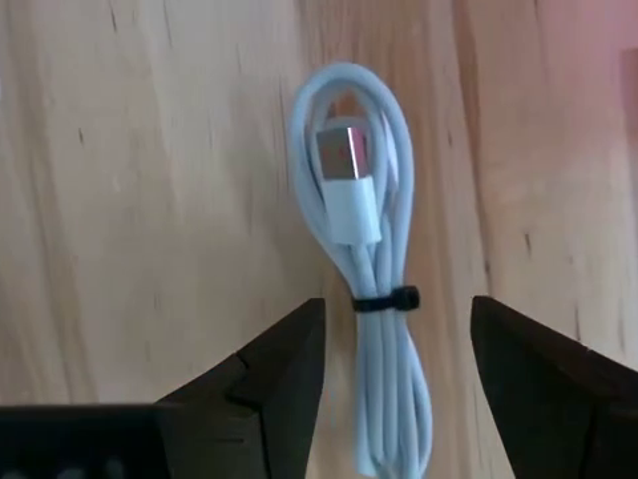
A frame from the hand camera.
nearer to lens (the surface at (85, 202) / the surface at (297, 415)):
surface at (297, 415)
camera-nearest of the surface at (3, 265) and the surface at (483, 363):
surface at (483, 363)
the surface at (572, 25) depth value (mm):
119
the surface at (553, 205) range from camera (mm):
124
